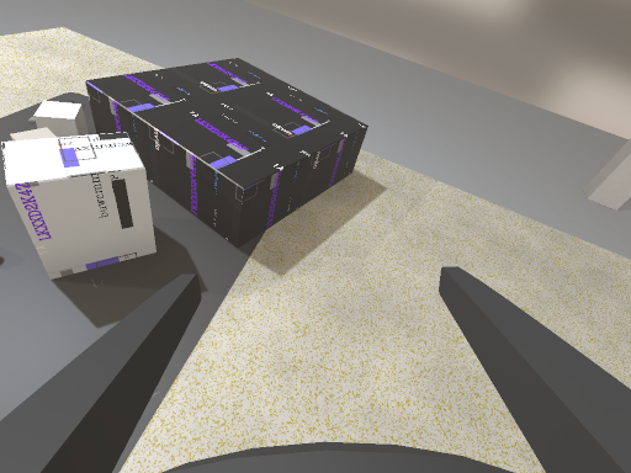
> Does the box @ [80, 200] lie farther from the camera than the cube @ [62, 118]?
no
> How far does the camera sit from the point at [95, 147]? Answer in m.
It's roughly 0.217 meters from the lens.
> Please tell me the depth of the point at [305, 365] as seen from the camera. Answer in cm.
Depth: 22.8 centimeters.
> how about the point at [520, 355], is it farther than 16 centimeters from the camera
no
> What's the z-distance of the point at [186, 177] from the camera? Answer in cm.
It's roughly 28.3 centimeters from the lens.
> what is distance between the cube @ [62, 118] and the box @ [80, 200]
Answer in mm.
My estimate is 164 millimeters.
